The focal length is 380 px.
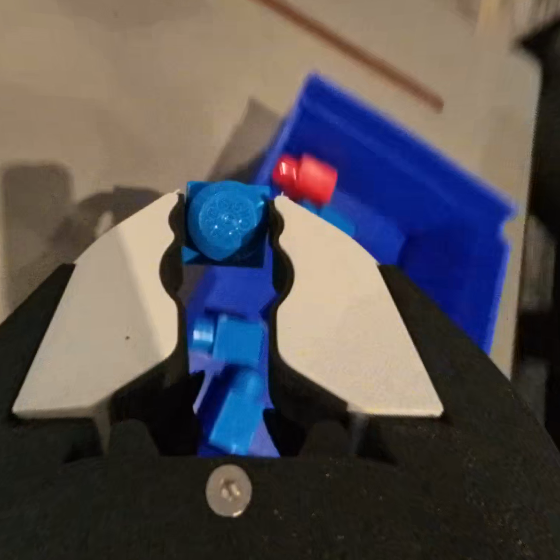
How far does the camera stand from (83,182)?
0.288 metres

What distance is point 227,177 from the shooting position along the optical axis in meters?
0.344

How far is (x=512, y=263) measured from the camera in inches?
19.10

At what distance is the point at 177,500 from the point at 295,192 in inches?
12.51

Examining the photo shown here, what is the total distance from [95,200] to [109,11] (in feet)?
0.621

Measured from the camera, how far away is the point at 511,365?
464mm

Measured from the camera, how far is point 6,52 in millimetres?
267

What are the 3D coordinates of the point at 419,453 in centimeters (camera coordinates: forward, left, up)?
(6.3, -2.0, -2.5)

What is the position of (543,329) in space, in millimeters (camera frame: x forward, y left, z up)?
(501, -299, -50)

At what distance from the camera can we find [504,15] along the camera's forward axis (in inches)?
68.22

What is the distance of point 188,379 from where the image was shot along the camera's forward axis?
0.307m

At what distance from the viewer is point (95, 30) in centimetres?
30.1

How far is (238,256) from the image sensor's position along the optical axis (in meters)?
0.122

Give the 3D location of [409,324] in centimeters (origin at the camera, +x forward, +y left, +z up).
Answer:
(8.3, -2.5, -0.8)
